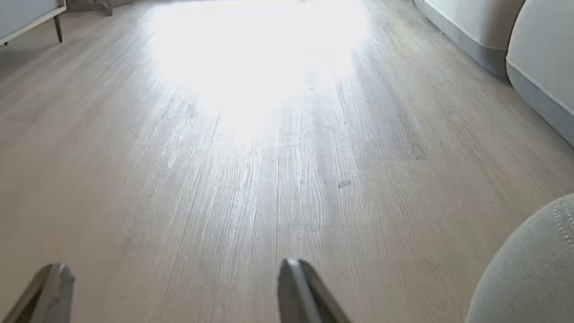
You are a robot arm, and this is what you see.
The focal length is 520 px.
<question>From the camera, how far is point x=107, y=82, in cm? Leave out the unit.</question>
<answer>192</answer>
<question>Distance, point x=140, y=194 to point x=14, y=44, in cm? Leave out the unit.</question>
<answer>188</answer>
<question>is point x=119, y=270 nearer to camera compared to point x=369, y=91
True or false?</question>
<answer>True.</answer>
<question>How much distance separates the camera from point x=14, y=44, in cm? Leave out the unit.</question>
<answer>253</answer>
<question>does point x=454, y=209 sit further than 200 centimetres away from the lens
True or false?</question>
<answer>False.</answer>
